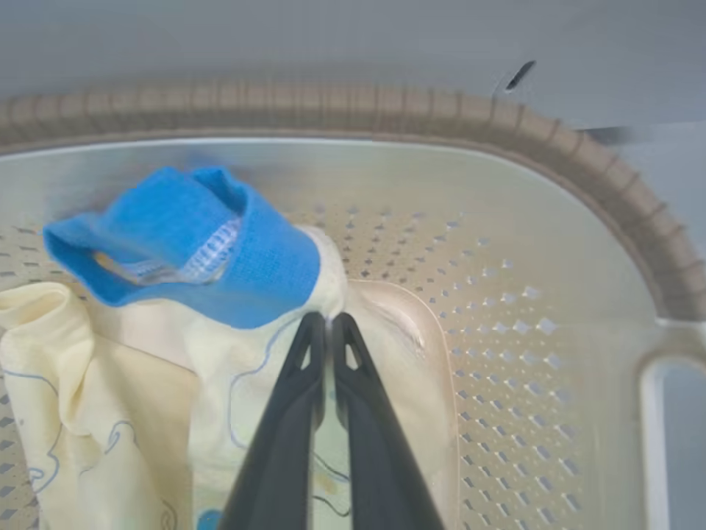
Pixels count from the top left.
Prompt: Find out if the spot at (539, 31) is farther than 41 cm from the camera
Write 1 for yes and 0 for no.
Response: 0

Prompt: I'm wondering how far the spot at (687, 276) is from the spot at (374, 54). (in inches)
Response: 5.9 in

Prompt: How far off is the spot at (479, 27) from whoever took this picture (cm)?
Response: 16.7 cm

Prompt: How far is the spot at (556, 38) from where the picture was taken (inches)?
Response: 7.3 in

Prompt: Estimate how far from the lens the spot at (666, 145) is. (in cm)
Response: 26.7 cm

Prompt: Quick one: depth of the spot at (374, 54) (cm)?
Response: 17.3 cm

